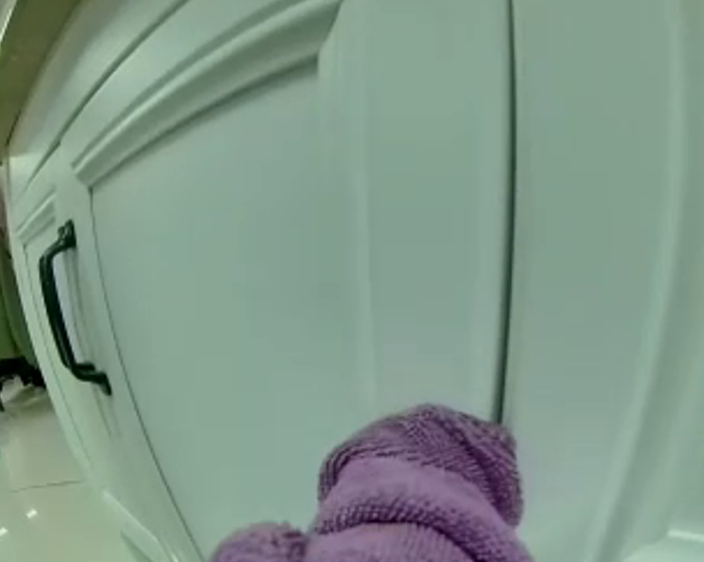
depth of the point at column 170, row 278
Give it in m. A rough figure will do. Answer in JSON.
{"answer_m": 0.16}
depth of the point at column 466, row 209
Give it in m. A rough figure will do. Answer in JSON.
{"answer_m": 0.07}
depth of the point at column 397, row 220
Give it in m. A rough figure will do. Answer in JSON.
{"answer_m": 0.08}
depth of the point at column 279, row 477
Give it in m. A rough figure will do. Answer in JSON.
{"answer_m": 0.13}
